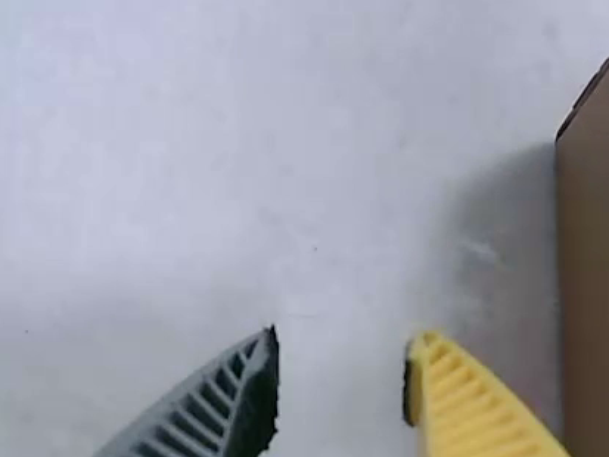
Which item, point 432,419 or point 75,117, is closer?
point 432,419

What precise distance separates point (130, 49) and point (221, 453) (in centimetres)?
15.5

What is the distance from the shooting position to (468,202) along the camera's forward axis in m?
0.197

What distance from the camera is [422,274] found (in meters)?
0.189

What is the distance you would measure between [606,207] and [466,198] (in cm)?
4.6

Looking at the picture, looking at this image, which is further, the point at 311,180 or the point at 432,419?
the point at 311,180

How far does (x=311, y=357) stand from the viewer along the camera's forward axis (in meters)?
0.180

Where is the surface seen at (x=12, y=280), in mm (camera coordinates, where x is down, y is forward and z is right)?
(15, 187, -80)

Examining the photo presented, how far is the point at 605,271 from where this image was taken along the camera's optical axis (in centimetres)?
15.5

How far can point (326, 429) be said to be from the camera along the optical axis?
0.172 meters

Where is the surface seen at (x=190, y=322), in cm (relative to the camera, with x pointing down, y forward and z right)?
(2.6, 18.3, -3.1)

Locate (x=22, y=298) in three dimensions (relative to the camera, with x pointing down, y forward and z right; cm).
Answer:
(1.9, 18.5, -7.7)

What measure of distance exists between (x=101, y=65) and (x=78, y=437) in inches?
4.40

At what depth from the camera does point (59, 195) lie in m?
0.196

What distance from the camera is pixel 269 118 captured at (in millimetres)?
207

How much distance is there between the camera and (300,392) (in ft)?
0.578

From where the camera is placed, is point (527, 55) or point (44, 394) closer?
point (44, 394)

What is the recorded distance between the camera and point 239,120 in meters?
0.206

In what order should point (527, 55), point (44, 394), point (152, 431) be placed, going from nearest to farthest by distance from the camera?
point (152, 431) → point (44, 394) → point (527, 55)

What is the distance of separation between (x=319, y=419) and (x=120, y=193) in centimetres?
8.6

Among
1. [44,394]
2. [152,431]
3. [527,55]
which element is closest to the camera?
[152,431]

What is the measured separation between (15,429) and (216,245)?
7.0 centimetres

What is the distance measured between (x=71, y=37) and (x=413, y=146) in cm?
11.3
